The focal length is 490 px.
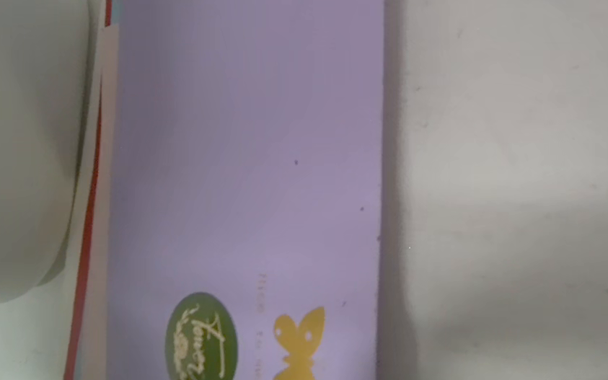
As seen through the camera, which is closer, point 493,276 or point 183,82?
point 493,276

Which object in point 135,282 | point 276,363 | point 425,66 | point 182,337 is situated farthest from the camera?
point 135,282

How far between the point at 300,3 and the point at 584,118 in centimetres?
9.0

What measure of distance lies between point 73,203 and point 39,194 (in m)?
0.017

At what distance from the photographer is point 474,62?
113 millimetres

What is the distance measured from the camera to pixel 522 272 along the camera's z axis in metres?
0.101

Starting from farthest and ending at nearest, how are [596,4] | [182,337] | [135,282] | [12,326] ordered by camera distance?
[12,326] > [135,282] > [182,337] > [596,4]

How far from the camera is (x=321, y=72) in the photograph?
0.465 ft

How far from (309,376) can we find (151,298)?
0.238ft

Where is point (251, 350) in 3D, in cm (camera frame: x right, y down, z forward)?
(-1.4, 4.5, 14.8)

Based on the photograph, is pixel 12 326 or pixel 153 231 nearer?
pixel 153 231

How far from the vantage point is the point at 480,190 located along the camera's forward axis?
108 millimetres

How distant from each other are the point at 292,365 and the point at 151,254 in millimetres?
73

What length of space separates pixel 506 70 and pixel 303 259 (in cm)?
7.2

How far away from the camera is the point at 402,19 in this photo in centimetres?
12.7

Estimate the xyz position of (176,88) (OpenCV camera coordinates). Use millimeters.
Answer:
(-44, -34, 186)

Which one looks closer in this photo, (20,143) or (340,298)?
(340,298)

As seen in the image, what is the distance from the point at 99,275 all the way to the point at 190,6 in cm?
10.2

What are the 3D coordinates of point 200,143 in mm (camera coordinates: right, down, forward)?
(-33, -14, 173)

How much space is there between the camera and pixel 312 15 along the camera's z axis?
14.7cm

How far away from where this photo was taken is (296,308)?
0.456ft

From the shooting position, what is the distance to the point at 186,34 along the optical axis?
0.609 feet

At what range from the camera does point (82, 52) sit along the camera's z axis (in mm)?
224
